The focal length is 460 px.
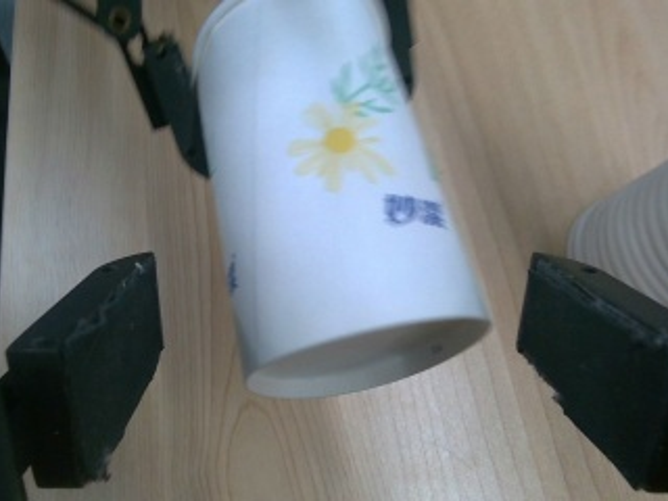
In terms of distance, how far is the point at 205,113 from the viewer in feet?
0.381

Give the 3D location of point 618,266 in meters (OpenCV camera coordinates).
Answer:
(0.115, 0.006, 0.192)

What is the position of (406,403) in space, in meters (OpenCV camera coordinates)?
(0.029, 0.063, 0.190)

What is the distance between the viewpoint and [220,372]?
0.184 m

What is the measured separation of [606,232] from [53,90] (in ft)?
0.865

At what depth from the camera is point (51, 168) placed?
202 mm

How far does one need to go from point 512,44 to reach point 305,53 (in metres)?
0.199

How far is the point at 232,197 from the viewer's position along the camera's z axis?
0.342 feet

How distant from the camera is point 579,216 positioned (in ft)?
0.740

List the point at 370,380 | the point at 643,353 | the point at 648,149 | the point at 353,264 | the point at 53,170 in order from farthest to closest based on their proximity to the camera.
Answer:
the point at 648,149
the point at 53,170
the point at 370,380
the point at 353,264
the point at 643,353

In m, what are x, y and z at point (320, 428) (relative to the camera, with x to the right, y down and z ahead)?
(-0.006, 0.072, 0.182)

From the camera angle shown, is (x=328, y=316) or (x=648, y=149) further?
(x=648, y=149)

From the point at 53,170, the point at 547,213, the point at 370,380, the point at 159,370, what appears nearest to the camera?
the point at 370,380

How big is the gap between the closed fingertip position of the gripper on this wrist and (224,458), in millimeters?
106

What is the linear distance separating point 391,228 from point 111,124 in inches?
7.02

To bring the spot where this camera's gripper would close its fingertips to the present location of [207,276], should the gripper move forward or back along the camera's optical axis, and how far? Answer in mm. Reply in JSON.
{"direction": "forward", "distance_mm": 83}

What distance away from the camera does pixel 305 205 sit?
0.311 feet

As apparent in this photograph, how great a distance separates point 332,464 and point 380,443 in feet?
0.069

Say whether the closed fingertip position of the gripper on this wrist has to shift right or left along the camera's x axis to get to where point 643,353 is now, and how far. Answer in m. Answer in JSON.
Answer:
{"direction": "right", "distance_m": 0.044}

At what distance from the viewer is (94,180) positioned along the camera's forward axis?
0.202 metres

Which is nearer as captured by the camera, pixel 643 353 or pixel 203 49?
pixel 643 353

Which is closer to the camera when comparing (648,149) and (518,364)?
(518,364)

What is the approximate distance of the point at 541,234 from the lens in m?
0.224

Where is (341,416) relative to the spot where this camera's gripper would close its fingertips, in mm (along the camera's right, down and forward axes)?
(2, 61, 72)

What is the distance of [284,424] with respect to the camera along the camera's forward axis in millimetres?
181

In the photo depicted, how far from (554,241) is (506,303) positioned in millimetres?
42
